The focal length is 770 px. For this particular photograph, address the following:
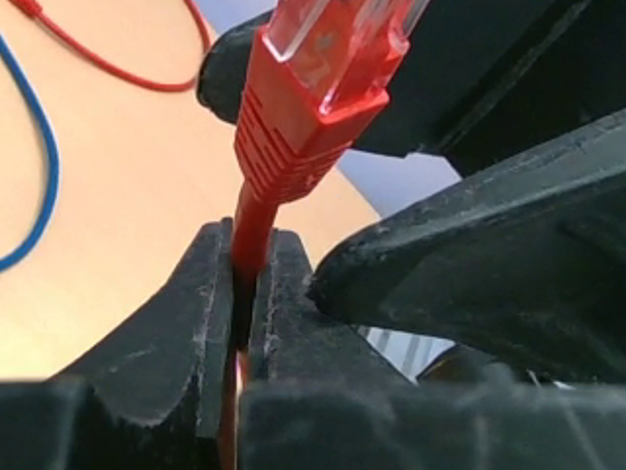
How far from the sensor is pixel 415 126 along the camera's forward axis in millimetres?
145

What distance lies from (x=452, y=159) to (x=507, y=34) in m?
0.04

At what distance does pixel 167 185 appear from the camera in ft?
1.79

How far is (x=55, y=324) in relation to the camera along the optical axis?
411 mm

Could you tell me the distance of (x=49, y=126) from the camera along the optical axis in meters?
0.49

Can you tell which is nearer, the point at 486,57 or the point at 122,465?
the point at 122,465

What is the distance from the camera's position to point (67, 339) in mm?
411

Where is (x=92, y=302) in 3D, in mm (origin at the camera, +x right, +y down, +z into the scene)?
(-126, 38, 438)

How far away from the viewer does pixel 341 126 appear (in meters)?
0.08

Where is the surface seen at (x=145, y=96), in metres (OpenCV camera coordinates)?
(-0.129, -0.107, 0.580)

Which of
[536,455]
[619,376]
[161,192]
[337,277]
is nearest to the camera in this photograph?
[536,455]

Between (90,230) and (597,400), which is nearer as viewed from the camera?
(597,400)

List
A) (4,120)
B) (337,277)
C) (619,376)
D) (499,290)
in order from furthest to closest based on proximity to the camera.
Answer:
(4,120) > (619,376) > (499,290) > (337,277)

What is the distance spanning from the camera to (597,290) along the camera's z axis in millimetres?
135

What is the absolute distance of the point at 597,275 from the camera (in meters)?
0.13

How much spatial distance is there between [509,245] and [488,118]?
0.06 meters

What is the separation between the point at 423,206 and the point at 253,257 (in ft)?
0.11

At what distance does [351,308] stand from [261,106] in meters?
0.03

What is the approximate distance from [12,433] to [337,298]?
0.06 m

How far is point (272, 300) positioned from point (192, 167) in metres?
0.48

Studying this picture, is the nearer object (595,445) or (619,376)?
(595,445)

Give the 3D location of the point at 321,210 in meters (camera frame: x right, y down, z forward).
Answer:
(0.007, -0.023, 0.683)

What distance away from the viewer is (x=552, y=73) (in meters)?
0.15
